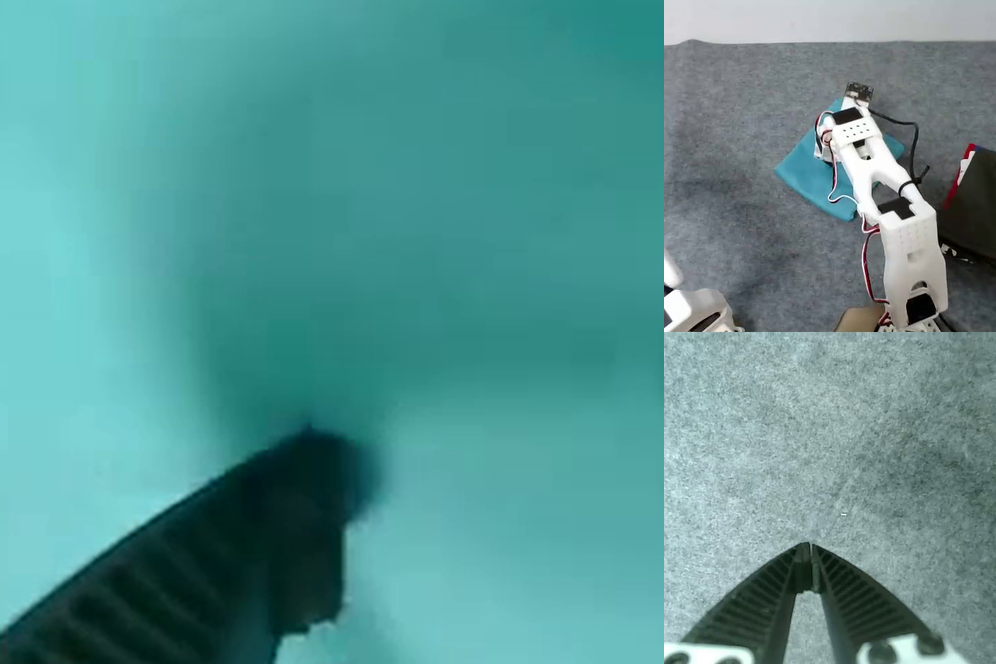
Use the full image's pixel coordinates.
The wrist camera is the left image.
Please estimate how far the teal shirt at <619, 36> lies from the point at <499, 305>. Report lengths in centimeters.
2.8 centimetres

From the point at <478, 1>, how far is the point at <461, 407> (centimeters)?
4.0 centimetres

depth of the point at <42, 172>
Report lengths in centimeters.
12.1 centimetres

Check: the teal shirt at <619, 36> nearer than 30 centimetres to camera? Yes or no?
Yes

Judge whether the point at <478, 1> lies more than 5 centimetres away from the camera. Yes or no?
Yes

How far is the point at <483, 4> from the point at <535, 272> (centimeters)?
2.6 centimetres

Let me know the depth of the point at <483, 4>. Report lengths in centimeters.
10.9 centimetres

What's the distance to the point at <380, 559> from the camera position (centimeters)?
12.9 centimetres

